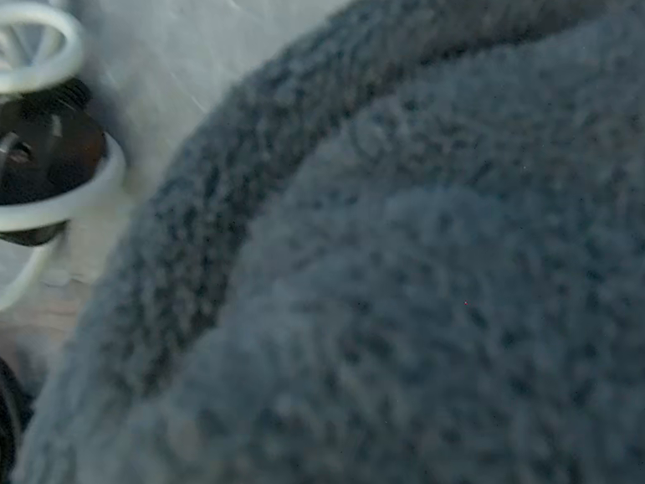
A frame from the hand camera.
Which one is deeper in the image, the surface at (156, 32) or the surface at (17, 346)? The farther one is the surface at (17, 346).
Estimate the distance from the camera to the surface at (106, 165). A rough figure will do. Maybe 21 centimetres.
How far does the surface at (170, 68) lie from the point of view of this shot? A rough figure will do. 21 centimetres or so.
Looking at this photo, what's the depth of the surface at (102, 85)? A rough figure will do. Maybe 22 centimetres.
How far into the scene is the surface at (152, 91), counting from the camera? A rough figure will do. The depth is 21 centimetres.
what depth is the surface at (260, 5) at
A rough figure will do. About 19 centimetres from the camera.
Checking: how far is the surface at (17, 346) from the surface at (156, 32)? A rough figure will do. They're about 14 centimetres apart.
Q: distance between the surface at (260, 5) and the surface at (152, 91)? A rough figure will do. Around 5 centimetres.
